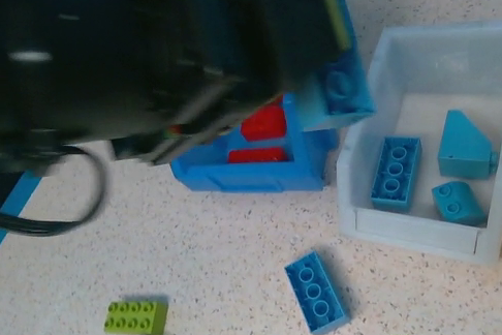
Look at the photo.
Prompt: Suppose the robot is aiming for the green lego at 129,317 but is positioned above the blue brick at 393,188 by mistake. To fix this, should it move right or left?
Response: Left

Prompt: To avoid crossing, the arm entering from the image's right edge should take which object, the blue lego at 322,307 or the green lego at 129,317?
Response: The blue lego

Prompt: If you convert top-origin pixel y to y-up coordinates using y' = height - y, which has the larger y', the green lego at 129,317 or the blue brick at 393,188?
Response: The blue brick

